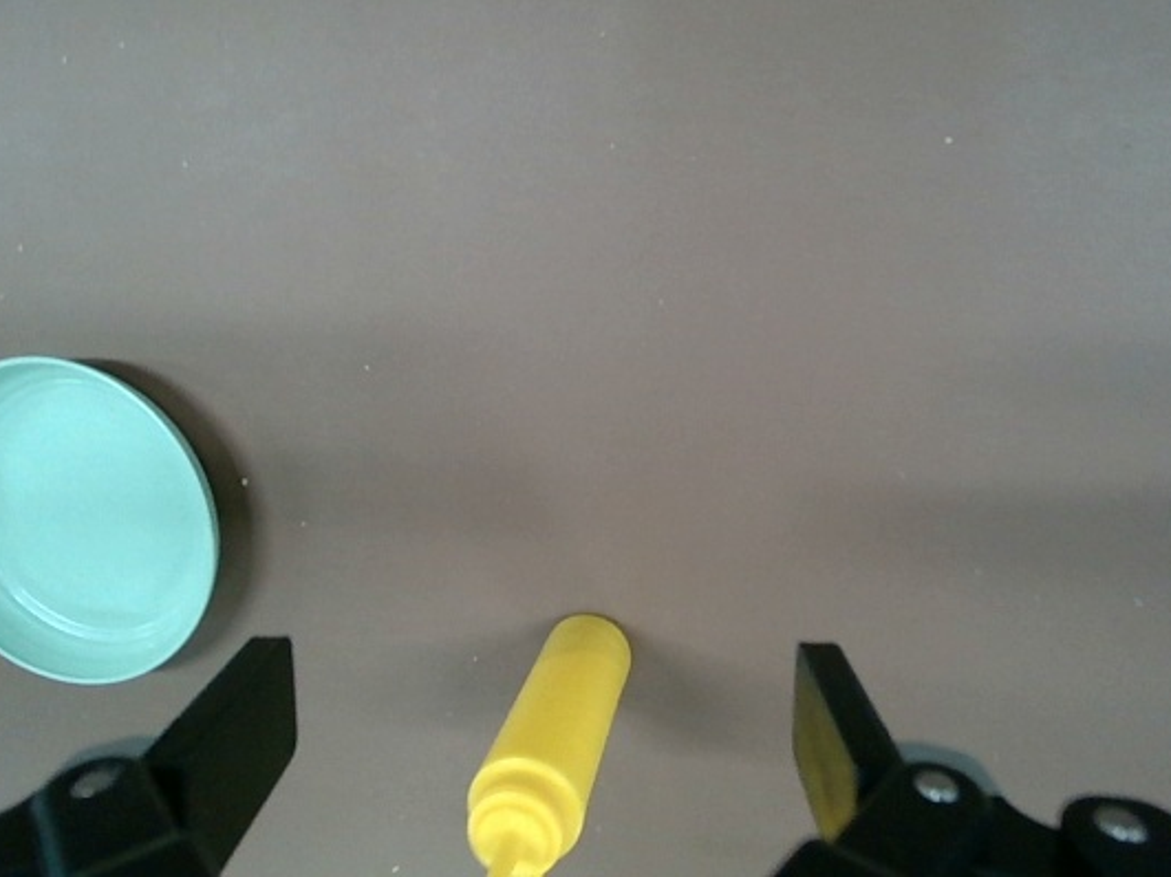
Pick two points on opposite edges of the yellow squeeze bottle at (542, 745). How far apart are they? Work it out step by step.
Real span ≈ 4.4 cm
Edges: (498, 733), (597, 762)
Span in pixels = √((597 − 498)² + (762 − 733)²) = 103 px
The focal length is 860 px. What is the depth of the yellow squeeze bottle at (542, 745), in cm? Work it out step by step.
Depth = focal length × real span ÷ span in pixels = 860 × 4.4 ÷ 103 = 36.7 cm
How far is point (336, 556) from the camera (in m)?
0.492
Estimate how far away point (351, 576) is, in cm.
49.2
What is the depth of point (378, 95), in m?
0.443
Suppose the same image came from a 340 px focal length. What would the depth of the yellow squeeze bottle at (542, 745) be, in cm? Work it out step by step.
Depth = focal length × real span ÷ span in pixels = 340 × 4.4 ÷ 103 = 14.5 cm
